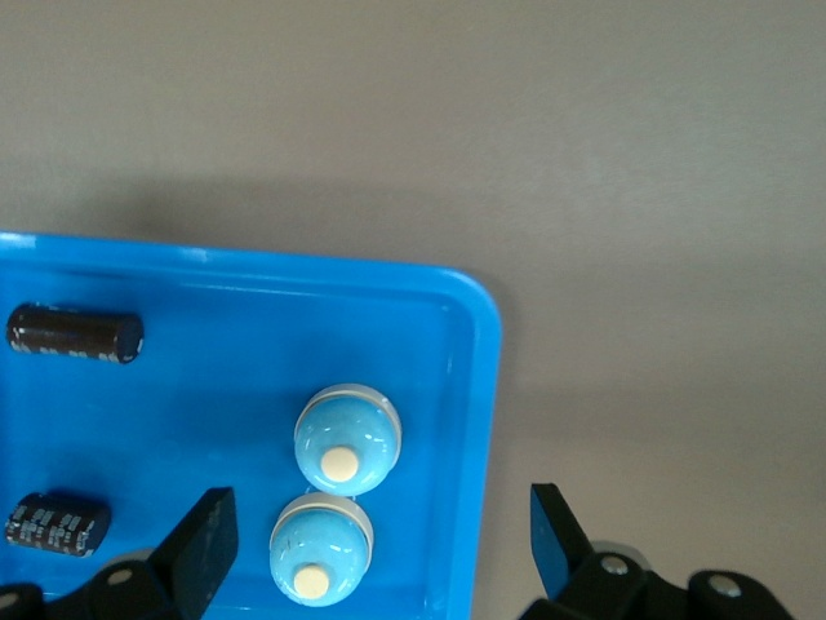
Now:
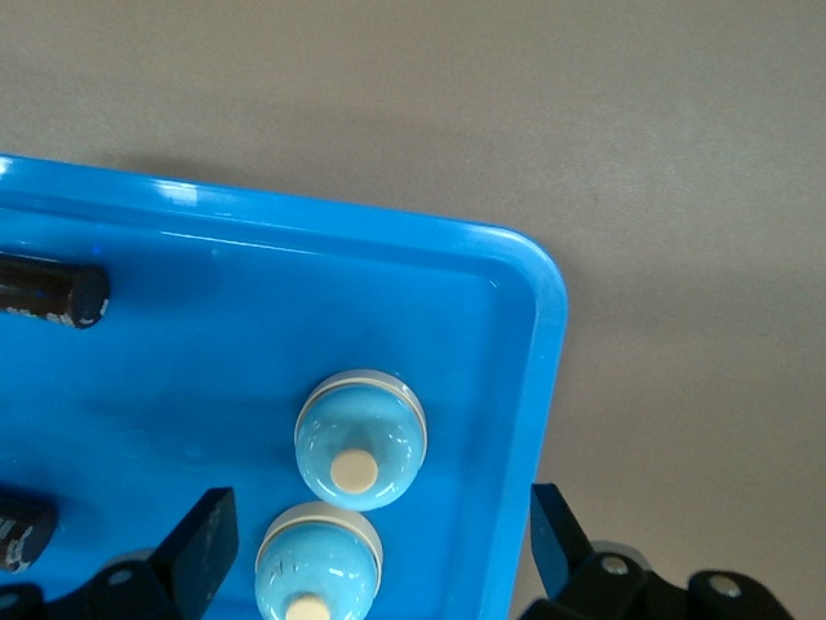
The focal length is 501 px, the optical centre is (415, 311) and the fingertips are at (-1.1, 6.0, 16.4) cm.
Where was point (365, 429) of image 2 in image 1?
[348, 432]
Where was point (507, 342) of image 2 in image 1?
[459, 356]
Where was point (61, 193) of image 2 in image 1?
[102, 262]
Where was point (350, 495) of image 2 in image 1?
[338, 484]
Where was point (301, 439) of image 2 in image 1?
[299, 441]
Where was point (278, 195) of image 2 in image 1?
[269, 254]
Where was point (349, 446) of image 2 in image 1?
[335, 445]
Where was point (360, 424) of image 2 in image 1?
[344, 427]
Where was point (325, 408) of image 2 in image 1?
[317, 416]
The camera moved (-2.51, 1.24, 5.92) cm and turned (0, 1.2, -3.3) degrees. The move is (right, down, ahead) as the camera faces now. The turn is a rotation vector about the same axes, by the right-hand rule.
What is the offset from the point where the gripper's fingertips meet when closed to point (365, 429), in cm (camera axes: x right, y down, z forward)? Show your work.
Same point in image 1: (348, 432)
Lens distortion: small
With the camera's turn undone = (348, 432) rotated by (0, -1.2, 3.3) degrees = (330, 428)
Disparity in x = 330 - 365 = -35 px
Pixels from centre = 330 - 415 = -85 px
Depth = (focal length × move right - pixels from centre × move ahead) / disparity = (501 × (-2.51) - (-85) × 5.92) / (-35) = (-1257.51 - (-503.2)) / (-35) = -754.31 / (-35) = 21.6 cm
Right of the camera = (x - centre x) × depth / focal length = (365 - 415) × 21.6 / 501 = -2.2 cm
Down from the camera = (y - centre y) × depth / focal length = (429 - 311) × 21.6 / 501 = 5.1 cm
From the fingertips = (right, down, depth) - fingertips = (-2.2, 5.1, 21.6) - (-1.1, 6.0, 16.4) = (-1.1, -0.9, 5.2) cm
Is that point where the fingertips would close? no
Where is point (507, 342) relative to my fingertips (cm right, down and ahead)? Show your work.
Same point in image 1: (459, 356)
Lens distortion: small
With the camera's turn undone = (459, 356) rotated by (0, -1.2, 3.3) degrees = (446, 358)
Disparity in x = 446 - 507 = -61 px
Pixels from centre = 446 - 415 = 31 px
Depth = (focal length × move right - pixels from centre × move ahead) / disparity = (501 × (-2.51) - 31 × 5.92) / (-61) = (-1257.51 - 183.52) / (-61) = -1441.03 / (-61) = 23.6 cm
Right of the camera = (x - centre x) × depth / focal length = (507 - 415) × 23.6 / 501 = 4.3 cm
Down from the camera = (y - centre y) × depth / focal length = (342 - 311) × 23.6 / 501 = 1.5 cm
From the fingertips = (right, down, depth) - fingertips = (4.3, 1.5, 23.6) - (-1.1, 6.0, 16.4) = (5.4, -4.5, 7.2) cm
Is that point where the fingertips would close? no
